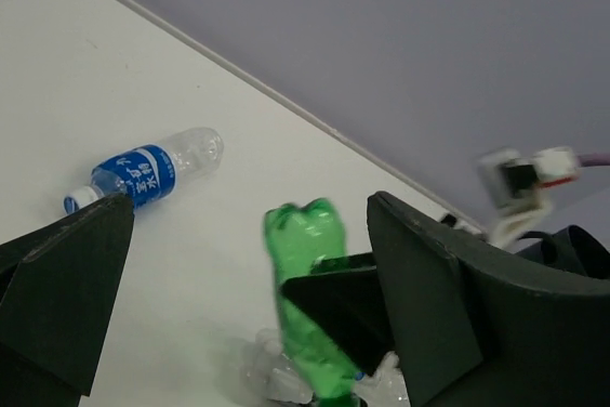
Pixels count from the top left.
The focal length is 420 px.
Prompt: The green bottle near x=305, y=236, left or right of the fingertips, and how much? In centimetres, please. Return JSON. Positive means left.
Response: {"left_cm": -3.3}

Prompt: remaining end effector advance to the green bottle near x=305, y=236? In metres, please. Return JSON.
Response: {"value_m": 0.062}

